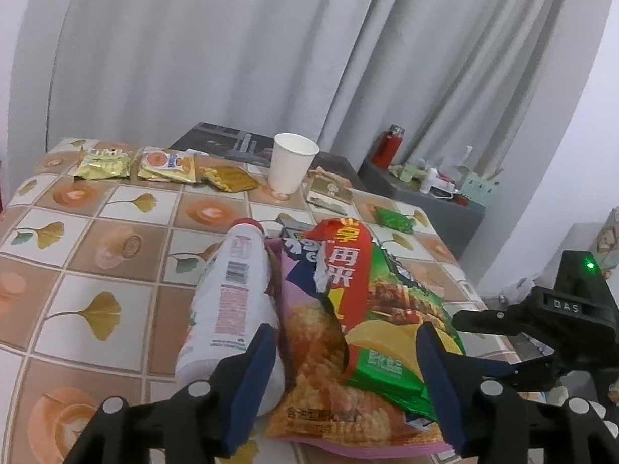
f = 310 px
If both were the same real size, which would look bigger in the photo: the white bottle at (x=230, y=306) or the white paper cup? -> the white bottle
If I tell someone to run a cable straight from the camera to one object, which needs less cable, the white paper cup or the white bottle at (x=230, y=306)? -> the white bottle
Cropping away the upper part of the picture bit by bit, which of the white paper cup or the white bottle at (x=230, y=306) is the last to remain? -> the white bottle
